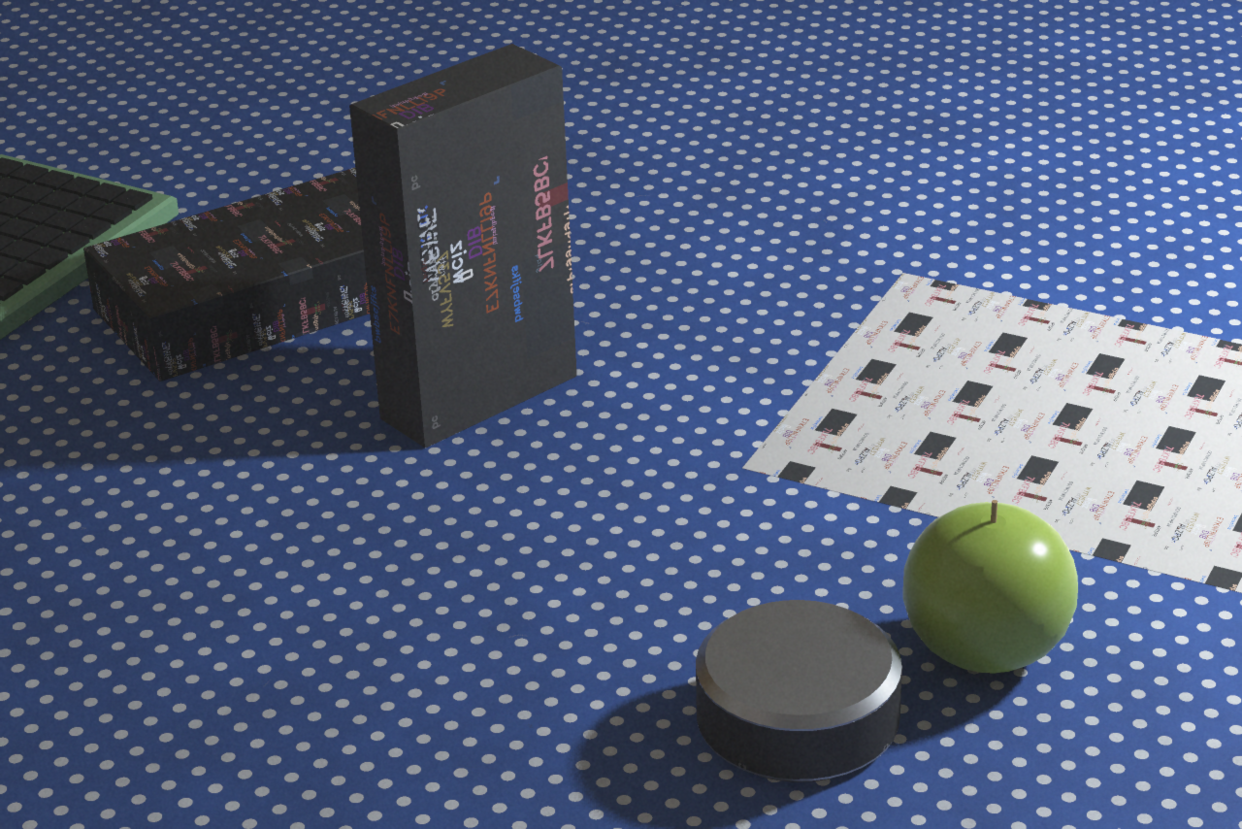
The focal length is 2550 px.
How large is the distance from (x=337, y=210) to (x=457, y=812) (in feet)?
1.51

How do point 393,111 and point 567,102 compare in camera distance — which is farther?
point 567,102

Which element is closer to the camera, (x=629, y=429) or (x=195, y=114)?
(x=629, y=429)

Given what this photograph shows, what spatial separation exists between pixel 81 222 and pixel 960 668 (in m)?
0.60

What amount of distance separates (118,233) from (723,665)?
1.772 ft

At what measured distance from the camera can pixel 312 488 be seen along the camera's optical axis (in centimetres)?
123.0

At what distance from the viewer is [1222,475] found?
1214 mm

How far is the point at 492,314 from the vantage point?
1250 millimetres

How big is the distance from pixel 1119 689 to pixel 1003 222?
1.372ft

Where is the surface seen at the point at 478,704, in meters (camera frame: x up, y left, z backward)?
(-0.123, 0.061, -1.087)

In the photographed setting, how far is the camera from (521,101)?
1207 mm

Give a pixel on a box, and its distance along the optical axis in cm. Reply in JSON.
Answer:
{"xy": [466, 241], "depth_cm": 121.9}

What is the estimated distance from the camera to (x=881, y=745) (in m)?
1.04

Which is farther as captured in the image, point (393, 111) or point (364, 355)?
point (364, 355)

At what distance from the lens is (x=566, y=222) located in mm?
1259

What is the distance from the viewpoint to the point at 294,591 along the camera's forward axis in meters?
1.16

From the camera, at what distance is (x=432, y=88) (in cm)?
119.8

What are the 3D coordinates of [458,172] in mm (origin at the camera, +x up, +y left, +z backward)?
(114, 76, -1198)
